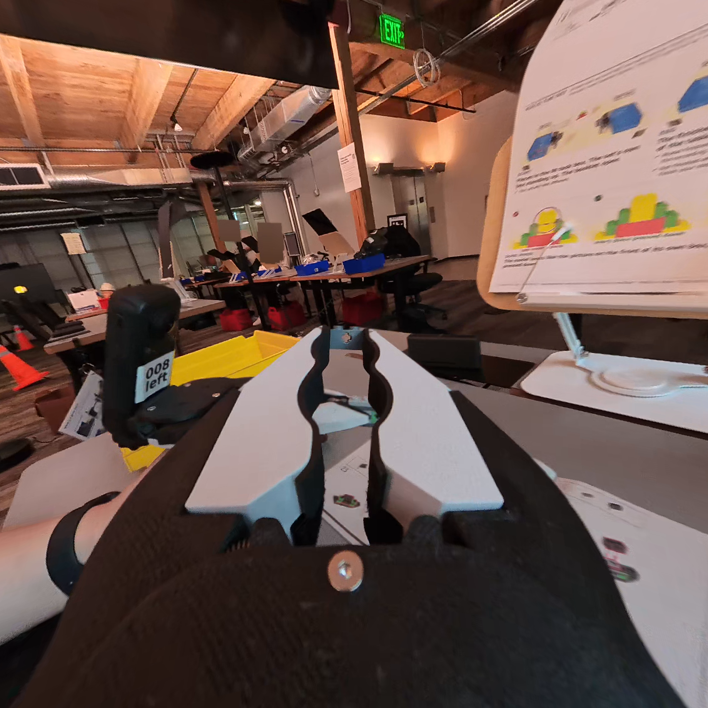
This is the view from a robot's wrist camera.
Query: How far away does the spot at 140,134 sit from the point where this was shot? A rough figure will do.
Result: 4.7 metres.
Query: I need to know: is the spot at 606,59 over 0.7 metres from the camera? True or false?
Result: False.
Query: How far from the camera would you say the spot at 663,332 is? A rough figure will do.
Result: 2.1 metres.
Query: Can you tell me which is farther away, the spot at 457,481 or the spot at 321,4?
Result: The spot at 321,4.
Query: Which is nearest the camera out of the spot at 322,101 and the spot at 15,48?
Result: The spot at 15,48.
